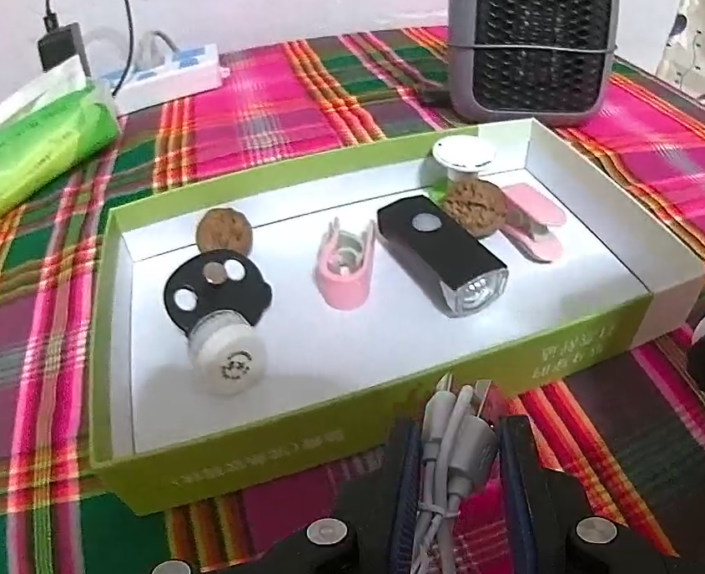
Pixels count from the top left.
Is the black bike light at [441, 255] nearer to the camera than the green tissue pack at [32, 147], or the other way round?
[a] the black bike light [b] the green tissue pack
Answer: [a] the black bike light
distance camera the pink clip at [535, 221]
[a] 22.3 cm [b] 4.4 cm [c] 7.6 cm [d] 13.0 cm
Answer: [a] 22.3 cm
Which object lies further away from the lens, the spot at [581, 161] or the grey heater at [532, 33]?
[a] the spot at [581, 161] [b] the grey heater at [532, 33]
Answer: [b] the grey heater at [532, 33]
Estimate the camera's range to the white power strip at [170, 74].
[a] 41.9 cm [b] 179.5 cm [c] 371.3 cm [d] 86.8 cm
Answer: [a] 41.9 cm
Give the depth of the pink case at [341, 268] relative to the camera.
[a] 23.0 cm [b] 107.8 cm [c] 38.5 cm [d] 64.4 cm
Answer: [a] 23.0 cm
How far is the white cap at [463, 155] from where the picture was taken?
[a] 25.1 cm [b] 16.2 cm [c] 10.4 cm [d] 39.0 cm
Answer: [a] 25.1 cm
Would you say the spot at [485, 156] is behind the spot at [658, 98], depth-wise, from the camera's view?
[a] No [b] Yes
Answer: [a] No
